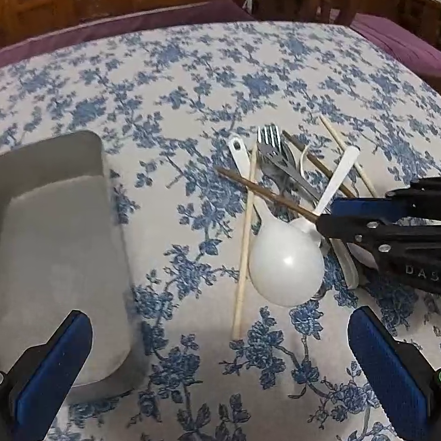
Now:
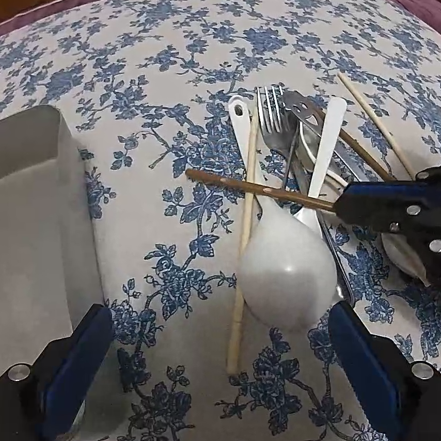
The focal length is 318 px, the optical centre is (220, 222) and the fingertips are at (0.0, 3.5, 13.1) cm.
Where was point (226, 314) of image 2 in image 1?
[228, 296]
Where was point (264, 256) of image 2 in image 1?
[266, 250]
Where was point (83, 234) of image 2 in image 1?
[116, 235]
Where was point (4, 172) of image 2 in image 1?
[42, 182]
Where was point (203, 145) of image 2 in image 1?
[209, 172]
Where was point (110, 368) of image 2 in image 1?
[134, 337]
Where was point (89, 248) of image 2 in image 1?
[120, 246]
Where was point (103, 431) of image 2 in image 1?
[126, 388]
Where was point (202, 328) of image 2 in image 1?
[209, 306]
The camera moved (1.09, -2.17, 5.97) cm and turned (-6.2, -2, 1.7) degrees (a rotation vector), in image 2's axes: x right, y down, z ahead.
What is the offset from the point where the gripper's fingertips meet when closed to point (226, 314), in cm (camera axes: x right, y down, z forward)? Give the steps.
In image 1: (228, 296)
Lens distortion: small
Without the rotation = (228, 296) rotated by (6.2, 2, -1.7) degrees = (241, 260)
Disparity in y = 260 - 314 = -54 px
Pixels from centre = 260 - 222 = 38 px
Depth = (focal length * move down - pixels from centre * move ahead) / disparity = (318 * (-2.17) - 38 * 5.97) / (-54) = (-690.06 - 226.86) / (-54) = -916.92 / (-54) = 17.0 cm
Right of the camera ≈ 0.4 cm
Down from the camera ≈ 5.1 cm
From the fingertips = (right, down, depth) - fingertips = (0.4, 5.1, 17.0) - (0.0, 3.5, 13.1) = (0.4, 1.6, 3.9) cm
Would closing now pinch that exact spot? no
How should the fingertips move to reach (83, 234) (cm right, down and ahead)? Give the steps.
In image 1: (116, 235)
Lens distortion: too large to triangulate
Depth ≈ 17.0 cm
Right of the camera ≈ -7.8 cm
Down from the camera ≈ 0.7 cm
From the fingertips = (right, down, depth) - fingertips = (-7.8, 0.7, 17.0) - (0.0, 3.5, 13.1) = (-7.8, -2.8, 3.9) cm
Would closing now pinch that exact spot? no
